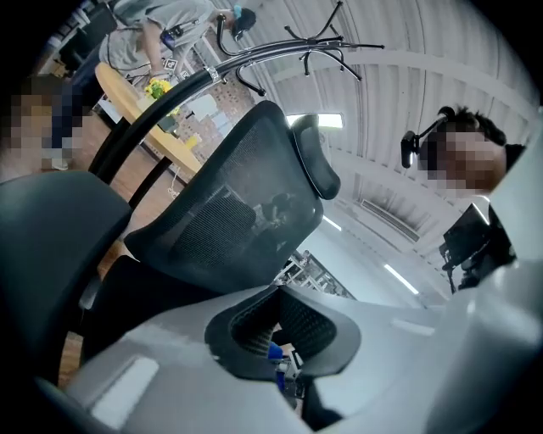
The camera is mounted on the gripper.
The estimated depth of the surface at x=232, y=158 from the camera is 25.0 centimeters.
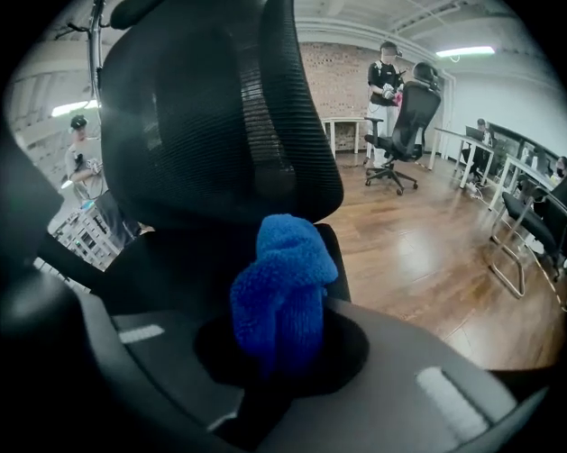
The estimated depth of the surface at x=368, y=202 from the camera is 113.3 centimeters.
